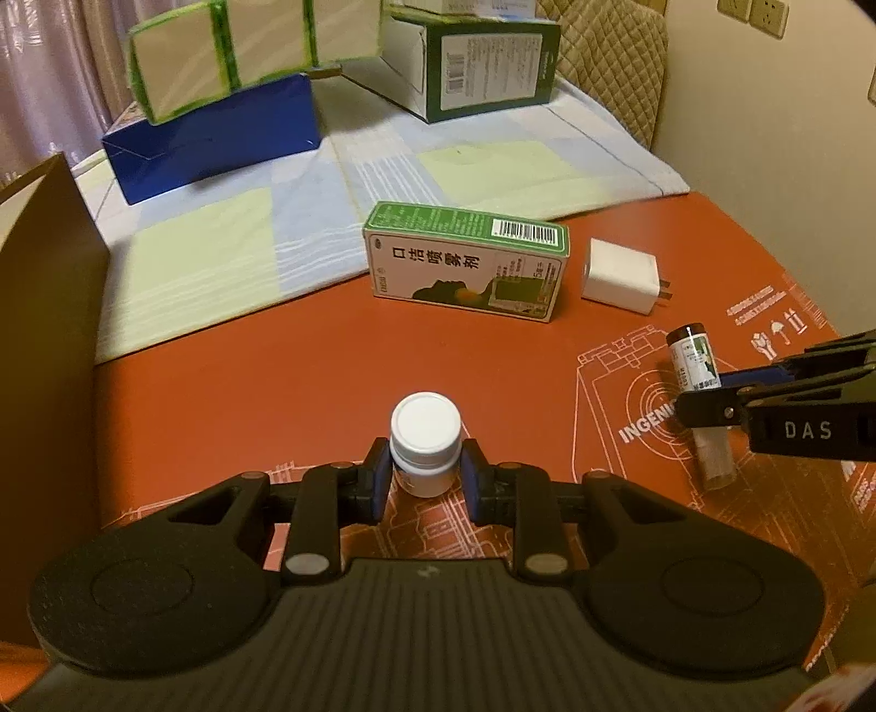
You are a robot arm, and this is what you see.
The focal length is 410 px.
Q1. The green-and-white carton located at column 457, row 258 — how long is it? Give it in m. Leave out the unit.
A1. 0.113

Q2. How far back from the lens is the green-and-white carton located at column 457, row 258? Give it in m. Leave out the unit.
A2. 0.226

Q3. Determine whether the green-and-white carton located at column 457, row 258 is narrower than 0.13 m. True or false?
A3. true

Q4. What is the true 3D distance from the squat white pill bottle located at column 427, row 424 to the blue box located at column 266, row 122? Give it in m. Leave out the unit.
A4. 0.364

